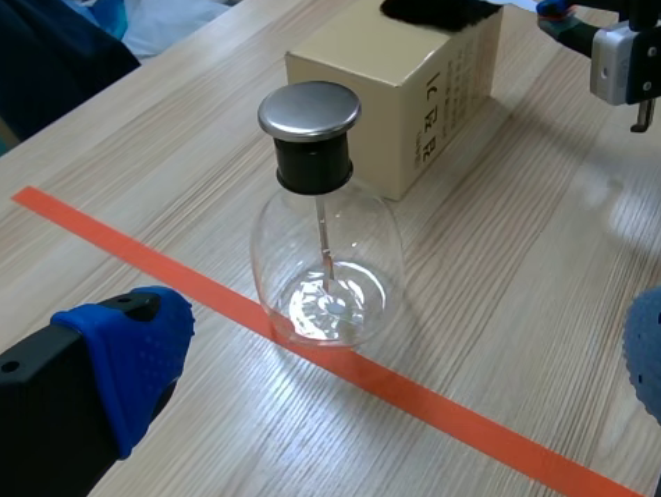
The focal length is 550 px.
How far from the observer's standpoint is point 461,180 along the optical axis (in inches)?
17.64

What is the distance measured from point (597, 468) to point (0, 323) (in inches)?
15.75

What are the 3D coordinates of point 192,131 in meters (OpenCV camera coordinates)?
(-0.128, -0.109, 0.530)

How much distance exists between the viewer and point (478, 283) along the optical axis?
1.233 feet

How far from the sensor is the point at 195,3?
2154 mm

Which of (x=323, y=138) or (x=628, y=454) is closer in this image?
(x=323, y=138)

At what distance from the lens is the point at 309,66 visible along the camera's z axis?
1.302 feet

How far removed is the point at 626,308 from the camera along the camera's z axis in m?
0.348

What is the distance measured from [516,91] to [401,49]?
187mm

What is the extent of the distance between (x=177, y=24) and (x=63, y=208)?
1.864 m

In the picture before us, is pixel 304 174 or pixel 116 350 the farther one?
pixel 304 174

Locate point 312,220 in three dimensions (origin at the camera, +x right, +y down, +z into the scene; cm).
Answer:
(-0.9, -1.4, 29.6)

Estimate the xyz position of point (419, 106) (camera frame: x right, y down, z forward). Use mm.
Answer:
(65, -102, 399)

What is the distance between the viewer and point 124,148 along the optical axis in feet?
1.717

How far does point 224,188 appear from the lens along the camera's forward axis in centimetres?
46.9

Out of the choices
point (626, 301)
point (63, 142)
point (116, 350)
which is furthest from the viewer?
point (63, 142)

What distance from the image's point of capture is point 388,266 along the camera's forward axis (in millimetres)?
328

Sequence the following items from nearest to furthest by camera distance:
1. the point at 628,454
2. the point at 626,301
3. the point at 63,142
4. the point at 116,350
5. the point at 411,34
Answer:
the point at 116,350 → the point at 628,454 → the point at 626,301 → the point at 411,34 → the point at 63,142

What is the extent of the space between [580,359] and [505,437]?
7.4 centimetres

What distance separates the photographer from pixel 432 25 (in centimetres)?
41.0

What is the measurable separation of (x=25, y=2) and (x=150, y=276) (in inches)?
15.14

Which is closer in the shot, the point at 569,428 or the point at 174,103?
the point at 569,428

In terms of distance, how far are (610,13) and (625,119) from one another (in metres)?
0.200
